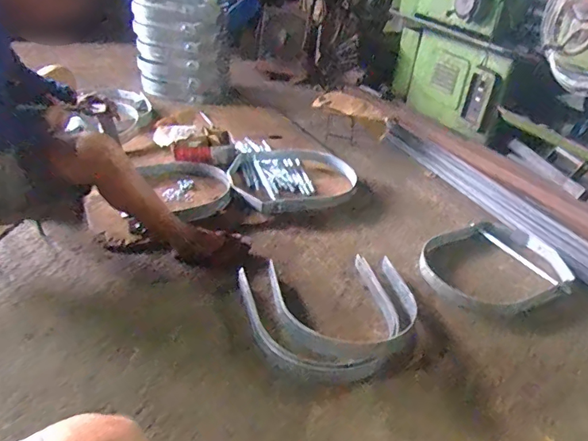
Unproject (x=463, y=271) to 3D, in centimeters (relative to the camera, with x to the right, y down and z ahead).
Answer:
(57.7, 17.2, 153.2)

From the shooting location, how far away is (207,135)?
204.0 cm

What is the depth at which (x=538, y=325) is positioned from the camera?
1349 millimetres

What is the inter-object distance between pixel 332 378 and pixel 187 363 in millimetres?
358

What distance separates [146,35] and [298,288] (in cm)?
196.2

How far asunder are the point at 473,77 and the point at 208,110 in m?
1.486

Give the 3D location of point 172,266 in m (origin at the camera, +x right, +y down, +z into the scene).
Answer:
(-0.370, 0.141, 1.441)

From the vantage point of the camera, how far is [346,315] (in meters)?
1.311

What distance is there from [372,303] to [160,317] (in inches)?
23.66

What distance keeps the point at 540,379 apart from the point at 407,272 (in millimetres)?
488

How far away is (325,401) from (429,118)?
6.751ft

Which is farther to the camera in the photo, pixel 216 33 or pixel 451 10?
pixel 216 33

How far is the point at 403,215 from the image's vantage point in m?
1.795

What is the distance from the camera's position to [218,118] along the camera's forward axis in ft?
8.892

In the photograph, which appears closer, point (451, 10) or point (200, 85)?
point (451, 10)

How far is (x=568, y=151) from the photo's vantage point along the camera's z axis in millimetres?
1989

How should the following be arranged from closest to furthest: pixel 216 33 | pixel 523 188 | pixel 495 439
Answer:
pixel 495 439 < pixel 523 188 < pixel 216 33

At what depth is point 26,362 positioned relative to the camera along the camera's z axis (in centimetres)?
115.1

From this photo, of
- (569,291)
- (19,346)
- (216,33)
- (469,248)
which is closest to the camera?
(19,346)

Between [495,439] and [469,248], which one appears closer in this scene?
[495,439]

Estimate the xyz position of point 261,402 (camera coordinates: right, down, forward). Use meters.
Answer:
(-0.071, 0.410, 1.049)

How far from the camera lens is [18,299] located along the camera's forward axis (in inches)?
52.89

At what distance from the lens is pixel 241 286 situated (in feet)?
4.306
